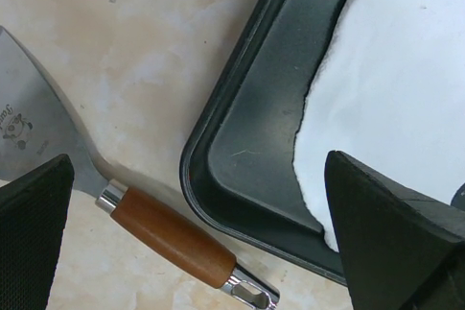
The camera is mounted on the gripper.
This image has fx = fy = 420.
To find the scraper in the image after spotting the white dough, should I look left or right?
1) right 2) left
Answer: 2)
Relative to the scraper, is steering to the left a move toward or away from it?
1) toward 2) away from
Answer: 1)
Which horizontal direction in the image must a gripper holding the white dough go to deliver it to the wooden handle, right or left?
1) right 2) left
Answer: 2)
